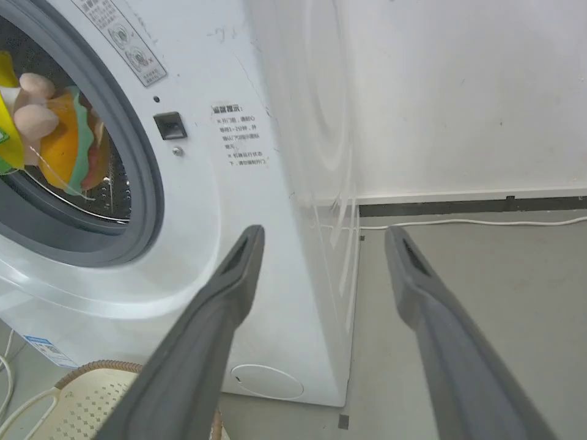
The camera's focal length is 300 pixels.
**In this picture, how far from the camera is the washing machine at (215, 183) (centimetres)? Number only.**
25.5

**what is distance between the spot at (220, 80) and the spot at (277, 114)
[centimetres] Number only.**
4.3

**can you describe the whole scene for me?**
a white front-loading washing machine stands on a grey floor next to a white wall, with some colourful soft-looking things inside its round opening. a light-coloured basket sits in front of it at the bottom left, and a thin white cable runs along the floor by the wall. two grey gripper fingers reach in from the bottom of the picture.

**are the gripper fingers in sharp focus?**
no, they look a bit soft and blurry compared with the washer.

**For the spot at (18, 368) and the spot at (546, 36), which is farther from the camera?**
spot at (18, 368)

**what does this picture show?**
it shows a gripper's view of a white front-loading washer with colourful things inside and a basket on the floor in front of it.

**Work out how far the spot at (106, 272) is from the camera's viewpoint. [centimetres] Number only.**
41.7

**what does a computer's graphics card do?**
it works out the images and video that get shown on the screen.

